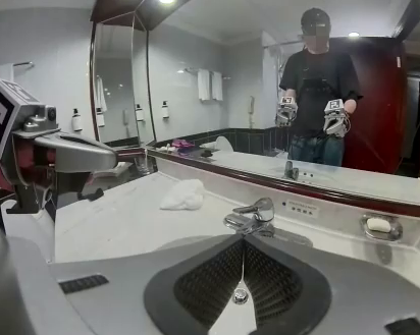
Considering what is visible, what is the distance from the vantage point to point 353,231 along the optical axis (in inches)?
11.29

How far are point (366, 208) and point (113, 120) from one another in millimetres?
2079

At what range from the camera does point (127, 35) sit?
1202mm

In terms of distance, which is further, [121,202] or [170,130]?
[170,130]

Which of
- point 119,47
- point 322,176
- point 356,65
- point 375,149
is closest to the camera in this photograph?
point 322,176

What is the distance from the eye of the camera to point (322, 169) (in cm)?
71.0

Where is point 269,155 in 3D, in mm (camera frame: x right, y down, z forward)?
(844, -169, 2073)

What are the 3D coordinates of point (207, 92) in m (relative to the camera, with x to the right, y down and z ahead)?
(-0.053, -0.854, 1.654)

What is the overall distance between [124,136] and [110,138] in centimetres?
16.2

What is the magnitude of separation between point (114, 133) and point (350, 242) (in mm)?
2070

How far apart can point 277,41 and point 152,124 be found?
5.669 feet

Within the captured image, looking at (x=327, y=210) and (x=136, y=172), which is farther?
(x=136, y=172)

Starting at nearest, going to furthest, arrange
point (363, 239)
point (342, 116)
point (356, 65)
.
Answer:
point (363, 239) < point (342, 116) < point (356, 65)

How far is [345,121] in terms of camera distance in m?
0.49

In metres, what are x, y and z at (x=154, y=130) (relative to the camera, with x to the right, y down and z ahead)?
(-0.537, -0.341, 1.456)

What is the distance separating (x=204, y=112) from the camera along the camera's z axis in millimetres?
1776

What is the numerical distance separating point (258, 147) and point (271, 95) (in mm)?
728

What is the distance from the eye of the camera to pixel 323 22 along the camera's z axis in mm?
504

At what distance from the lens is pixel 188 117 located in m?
1.65

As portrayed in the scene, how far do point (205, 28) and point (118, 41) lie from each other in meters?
0.95

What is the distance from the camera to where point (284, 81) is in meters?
0.86

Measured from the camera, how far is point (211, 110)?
72.09 inches

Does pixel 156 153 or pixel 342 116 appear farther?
pixel 156 153
